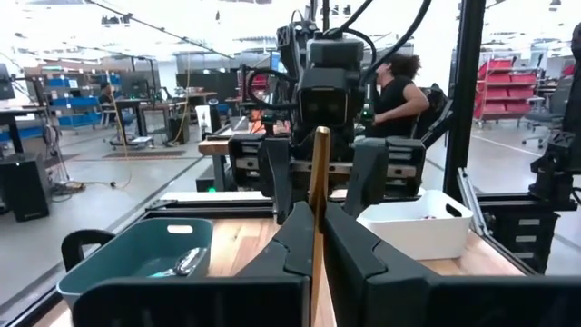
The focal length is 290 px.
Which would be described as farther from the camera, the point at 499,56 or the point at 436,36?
the point at 499,56

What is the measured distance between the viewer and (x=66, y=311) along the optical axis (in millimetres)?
422

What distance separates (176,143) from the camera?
5.441m

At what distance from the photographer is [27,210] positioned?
283.8cm

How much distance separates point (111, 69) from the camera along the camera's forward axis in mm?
4915

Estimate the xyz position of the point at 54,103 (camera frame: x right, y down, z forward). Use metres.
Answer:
(-3.906, -1.033, 4.785)

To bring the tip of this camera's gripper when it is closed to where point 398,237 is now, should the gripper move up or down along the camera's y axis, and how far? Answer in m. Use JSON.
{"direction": "down", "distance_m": 0.100}

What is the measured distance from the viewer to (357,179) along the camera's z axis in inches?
9.51

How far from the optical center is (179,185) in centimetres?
350.3

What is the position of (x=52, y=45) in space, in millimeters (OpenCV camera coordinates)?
(-3697, -1848, 4479)

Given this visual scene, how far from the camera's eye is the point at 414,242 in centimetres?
49.3

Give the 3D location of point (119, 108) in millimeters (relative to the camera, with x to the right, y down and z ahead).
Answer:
(-3012, -999, 5084)

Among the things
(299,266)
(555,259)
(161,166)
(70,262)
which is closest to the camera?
(299,266)

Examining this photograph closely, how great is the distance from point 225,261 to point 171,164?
14.192 ft

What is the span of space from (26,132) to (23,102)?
364 mm

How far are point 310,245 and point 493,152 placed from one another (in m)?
4.809

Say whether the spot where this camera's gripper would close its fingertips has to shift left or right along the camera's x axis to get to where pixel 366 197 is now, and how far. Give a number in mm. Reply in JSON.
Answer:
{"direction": "right", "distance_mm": 51}

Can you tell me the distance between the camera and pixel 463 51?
23.60 inches

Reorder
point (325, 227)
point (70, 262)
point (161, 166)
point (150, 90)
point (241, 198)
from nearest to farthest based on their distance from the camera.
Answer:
point (325, 227) → point (70, 262) → point (241, 198) → point (161, 166) → point (150, 90)

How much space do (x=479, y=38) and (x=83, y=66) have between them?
19.326 feet

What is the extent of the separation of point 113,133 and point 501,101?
22.593 ft

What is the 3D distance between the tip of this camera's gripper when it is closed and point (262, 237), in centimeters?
52.6

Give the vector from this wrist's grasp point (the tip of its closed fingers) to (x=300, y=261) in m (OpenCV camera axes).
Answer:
(-0.008, 0.001, -0.046)

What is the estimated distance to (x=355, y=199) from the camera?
0.235 metres

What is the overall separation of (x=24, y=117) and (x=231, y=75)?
2.776 metres

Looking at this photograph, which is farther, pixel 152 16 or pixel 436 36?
pixel 152 16

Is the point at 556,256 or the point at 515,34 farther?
the point at 515,34
